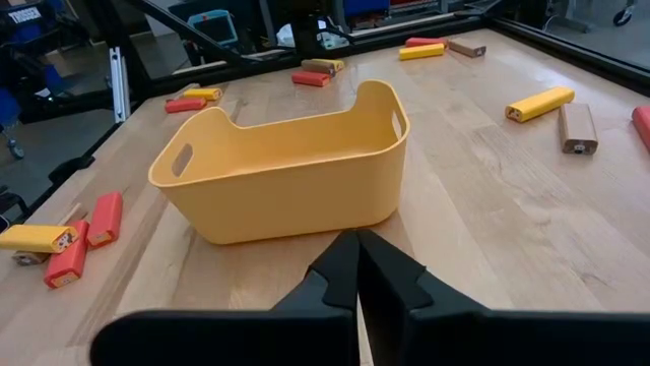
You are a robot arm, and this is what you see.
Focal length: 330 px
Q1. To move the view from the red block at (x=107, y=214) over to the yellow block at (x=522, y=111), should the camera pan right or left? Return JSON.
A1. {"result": "right"}

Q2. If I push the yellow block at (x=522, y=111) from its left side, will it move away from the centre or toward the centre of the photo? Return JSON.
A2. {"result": "away from the centre"}

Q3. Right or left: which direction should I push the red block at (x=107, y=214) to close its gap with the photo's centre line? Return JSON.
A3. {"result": "right"}

